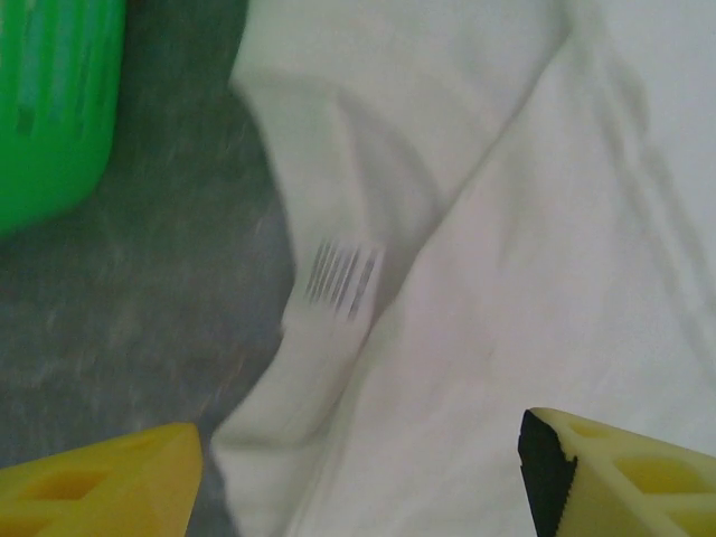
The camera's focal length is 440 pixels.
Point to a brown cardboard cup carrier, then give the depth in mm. Not in view
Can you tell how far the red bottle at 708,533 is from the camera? No red bottle visible
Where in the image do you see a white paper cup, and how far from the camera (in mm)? Not visible
